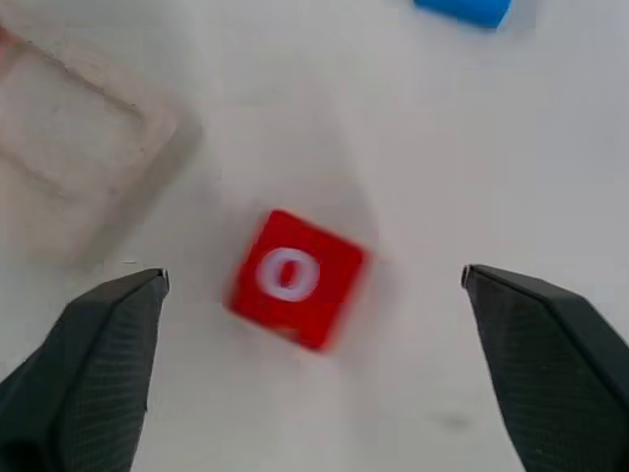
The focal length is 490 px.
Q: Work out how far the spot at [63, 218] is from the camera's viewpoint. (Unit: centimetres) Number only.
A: 15.3
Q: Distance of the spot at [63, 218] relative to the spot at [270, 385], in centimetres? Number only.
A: 8.6
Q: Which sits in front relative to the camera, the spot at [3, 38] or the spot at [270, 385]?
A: spot at [270, 385]
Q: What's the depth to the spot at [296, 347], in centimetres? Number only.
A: 14.8
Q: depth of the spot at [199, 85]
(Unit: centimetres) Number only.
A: 17.2
